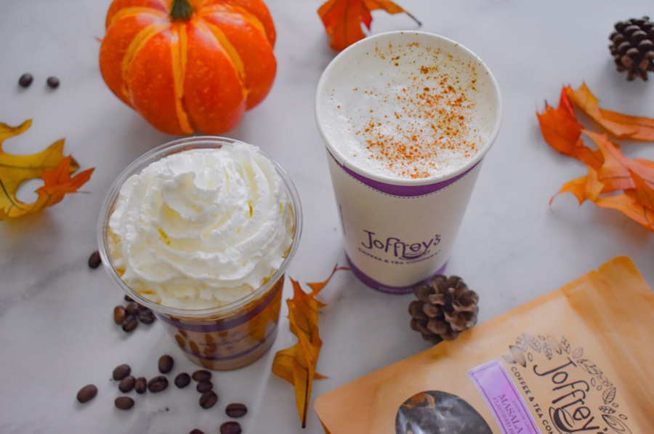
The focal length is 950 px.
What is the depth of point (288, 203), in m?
0.494
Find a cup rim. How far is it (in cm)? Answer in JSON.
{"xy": [164, 153], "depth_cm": 51.6}
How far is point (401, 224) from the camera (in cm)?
48.2
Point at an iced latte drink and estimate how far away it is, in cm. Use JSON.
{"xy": [206, 244], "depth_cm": 46.1}
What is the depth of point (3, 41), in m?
0.638
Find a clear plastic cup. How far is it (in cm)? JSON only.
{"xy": [221, 322], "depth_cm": 48.7}
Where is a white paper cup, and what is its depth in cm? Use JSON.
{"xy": [400, 206], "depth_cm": 46.7}
